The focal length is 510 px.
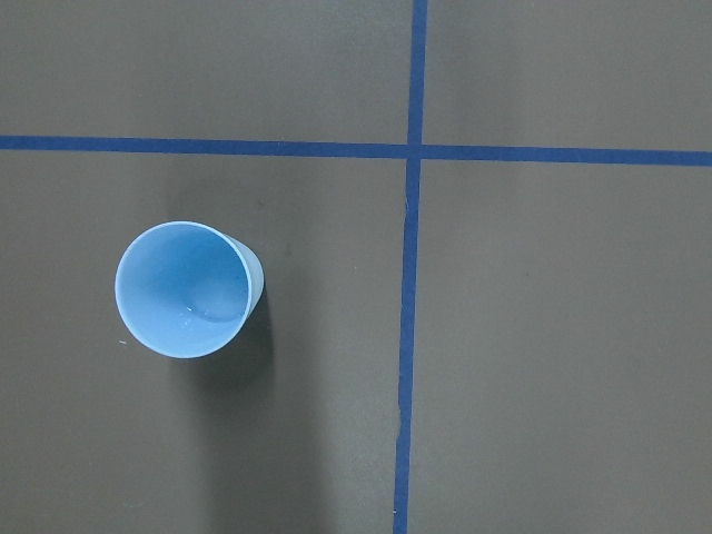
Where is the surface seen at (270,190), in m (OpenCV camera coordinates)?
(-0.061, -0.053, 0.367)

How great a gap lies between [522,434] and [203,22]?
372 millimetres

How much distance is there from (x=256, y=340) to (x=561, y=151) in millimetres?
255

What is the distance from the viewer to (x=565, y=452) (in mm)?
369

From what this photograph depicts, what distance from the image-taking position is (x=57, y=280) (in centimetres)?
37.5

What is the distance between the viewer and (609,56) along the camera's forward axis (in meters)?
0.355

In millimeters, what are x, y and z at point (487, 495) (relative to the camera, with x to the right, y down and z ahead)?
(96, 168, 373)

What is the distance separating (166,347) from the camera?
0.296 metres

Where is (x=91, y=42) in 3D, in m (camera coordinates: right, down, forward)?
(-0.189, -0.159, 0.365)

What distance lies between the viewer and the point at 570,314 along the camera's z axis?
1.196 ft

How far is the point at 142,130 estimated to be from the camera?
367 millimetres

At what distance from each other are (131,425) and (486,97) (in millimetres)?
349

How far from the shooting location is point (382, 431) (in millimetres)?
373

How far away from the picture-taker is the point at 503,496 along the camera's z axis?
1.222ft

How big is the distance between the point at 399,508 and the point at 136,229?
0.919ft

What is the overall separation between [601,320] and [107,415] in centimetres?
36.5

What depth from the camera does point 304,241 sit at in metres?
0.368
